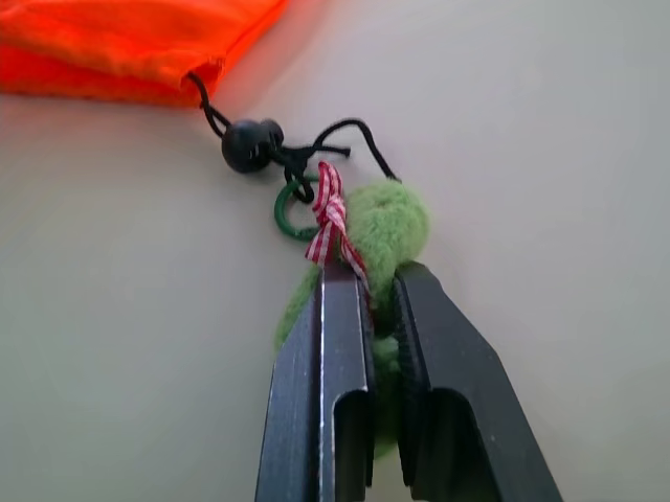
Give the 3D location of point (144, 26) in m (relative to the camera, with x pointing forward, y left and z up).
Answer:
(0.161, 0.073, 0.087)

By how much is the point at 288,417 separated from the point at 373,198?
0.055 metres

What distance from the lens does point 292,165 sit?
0.133m

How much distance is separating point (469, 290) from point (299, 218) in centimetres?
5.4

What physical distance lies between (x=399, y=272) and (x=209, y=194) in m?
0.077

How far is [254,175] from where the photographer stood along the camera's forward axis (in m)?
0.138

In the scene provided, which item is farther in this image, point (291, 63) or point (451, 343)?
point (291, 63)

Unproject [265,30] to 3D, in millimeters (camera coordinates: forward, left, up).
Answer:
(188, 30, 100)

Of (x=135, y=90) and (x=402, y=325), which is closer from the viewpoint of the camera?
(x=402, y=325)

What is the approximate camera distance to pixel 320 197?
0.331 ft

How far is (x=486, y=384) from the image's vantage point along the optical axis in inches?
2.41

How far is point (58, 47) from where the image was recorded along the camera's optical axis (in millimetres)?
156

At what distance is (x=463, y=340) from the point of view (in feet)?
0.219

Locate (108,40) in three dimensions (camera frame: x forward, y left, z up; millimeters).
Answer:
(157, 85, 80)

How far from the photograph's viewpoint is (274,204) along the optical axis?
0.428 feet

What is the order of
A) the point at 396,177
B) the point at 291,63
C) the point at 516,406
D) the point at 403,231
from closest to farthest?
the point at 516,406 < the point at 403,231 < the point at 396,177 < the point at 291,63

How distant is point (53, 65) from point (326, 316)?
0.166 metres

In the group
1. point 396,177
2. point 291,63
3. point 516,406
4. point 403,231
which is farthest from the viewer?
point 291,63

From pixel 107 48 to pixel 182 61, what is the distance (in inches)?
1.27

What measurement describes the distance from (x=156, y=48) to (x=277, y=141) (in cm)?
6.7

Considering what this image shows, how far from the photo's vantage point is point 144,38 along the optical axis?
0.160 m

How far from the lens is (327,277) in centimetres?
8.1
